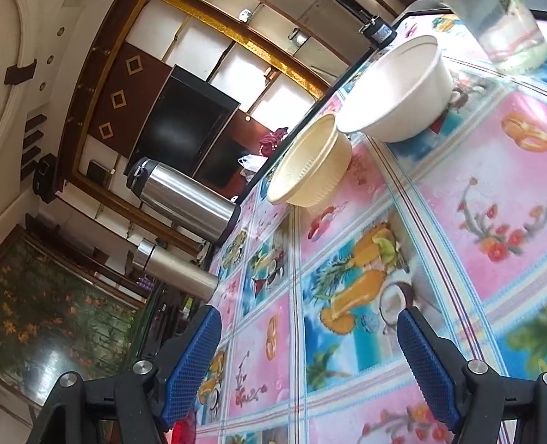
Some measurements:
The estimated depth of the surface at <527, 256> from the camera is 10.3 cm.
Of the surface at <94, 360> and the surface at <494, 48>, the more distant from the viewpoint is the surface at <94, 360>.
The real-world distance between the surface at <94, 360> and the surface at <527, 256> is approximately 357.3 cm.
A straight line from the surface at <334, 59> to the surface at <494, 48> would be 222.6 cm long.
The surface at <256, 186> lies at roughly 73.1 cm from the camera.
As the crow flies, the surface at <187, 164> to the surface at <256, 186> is 212.6 cm.
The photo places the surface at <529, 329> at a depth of 8.5 cm.
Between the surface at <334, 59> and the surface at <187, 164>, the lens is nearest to the surface at <334, 59>.
